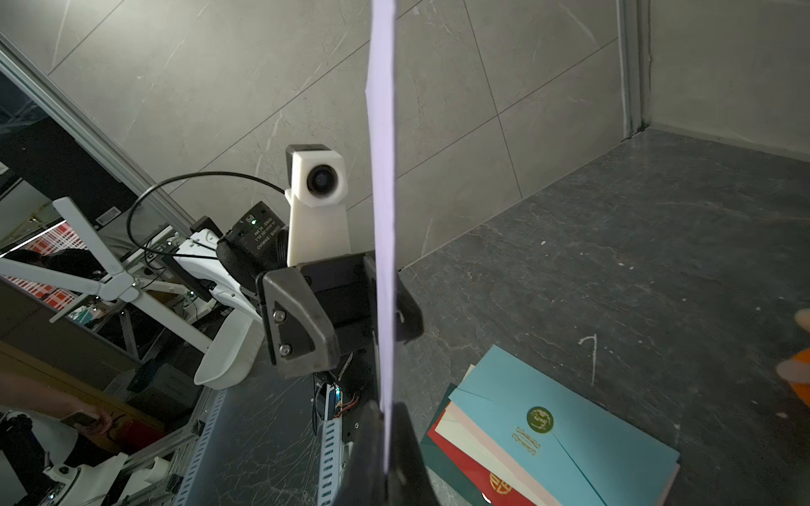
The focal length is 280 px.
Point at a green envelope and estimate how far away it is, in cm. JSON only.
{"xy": [437, 461], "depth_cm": 38.6}
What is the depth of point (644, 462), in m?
0.286
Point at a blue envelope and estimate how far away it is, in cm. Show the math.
Pixel: (589, 457)
Opposite edges: (537, 481), (585, 399)
Span in pixels = sqrt((585 - 537)^2 + (481 - 399)^2) = 95 px
Real span: about 10.6 cm
Distance = focal length * real span / span in pixels = 280 * 10.6 / 95 = 31.2 cm
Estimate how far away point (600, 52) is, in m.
0.599
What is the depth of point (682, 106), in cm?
56.2
